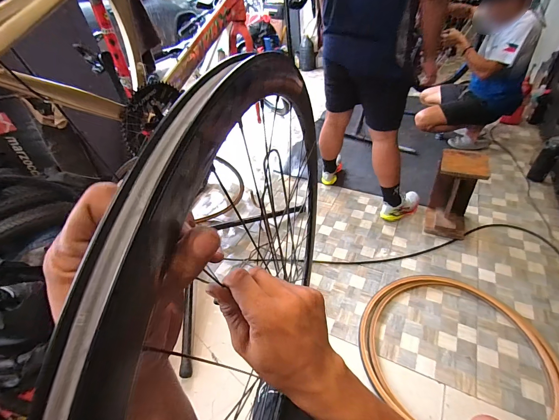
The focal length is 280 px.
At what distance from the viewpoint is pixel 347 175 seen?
2.003 meters

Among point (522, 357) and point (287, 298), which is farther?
point (522, 357)

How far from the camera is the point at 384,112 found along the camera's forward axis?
1335mm

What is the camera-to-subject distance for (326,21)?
4.034ft

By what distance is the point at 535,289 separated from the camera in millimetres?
1240

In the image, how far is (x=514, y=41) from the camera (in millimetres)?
1584

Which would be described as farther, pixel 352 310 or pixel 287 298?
pixel 352 310

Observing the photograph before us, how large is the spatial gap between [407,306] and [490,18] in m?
1.897

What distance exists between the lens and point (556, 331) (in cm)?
110.7

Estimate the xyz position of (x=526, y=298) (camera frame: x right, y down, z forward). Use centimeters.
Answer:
(105.4, 37.6, 121.3)

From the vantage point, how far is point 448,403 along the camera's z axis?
96.4 centimetres

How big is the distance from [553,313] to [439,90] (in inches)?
66.45

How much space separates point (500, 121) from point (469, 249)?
1293mm

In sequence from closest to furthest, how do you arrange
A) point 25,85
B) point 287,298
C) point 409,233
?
1. point 287,298
2. point 25,85
3. point 409,233

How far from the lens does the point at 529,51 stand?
63.97 inches

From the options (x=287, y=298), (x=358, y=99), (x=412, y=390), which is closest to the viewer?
(x=287, y=298)

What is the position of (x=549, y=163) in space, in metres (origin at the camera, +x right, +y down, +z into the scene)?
(1.566, -0.271, 1.649)

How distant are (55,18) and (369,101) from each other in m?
1.416

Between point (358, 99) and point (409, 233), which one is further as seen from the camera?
point (409, 233)

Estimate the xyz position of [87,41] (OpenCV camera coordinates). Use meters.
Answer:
(-0.928, -0.815, 1.372)

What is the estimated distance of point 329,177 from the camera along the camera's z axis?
1.886 m

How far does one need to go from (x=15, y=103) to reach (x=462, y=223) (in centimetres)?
203.4

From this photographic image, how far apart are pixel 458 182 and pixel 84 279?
161.6cm
